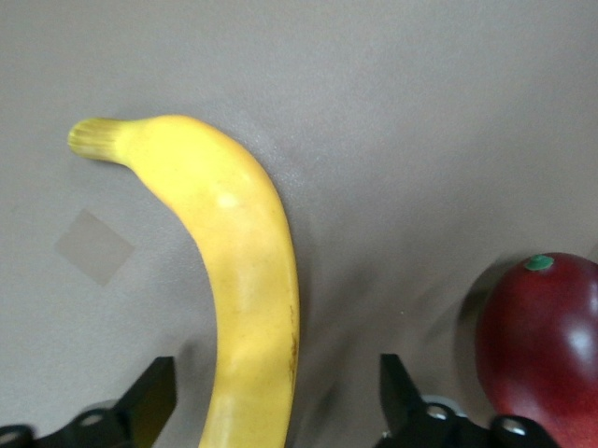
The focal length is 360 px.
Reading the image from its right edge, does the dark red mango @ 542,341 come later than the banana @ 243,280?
no
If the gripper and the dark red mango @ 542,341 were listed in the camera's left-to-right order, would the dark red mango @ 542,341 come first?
no
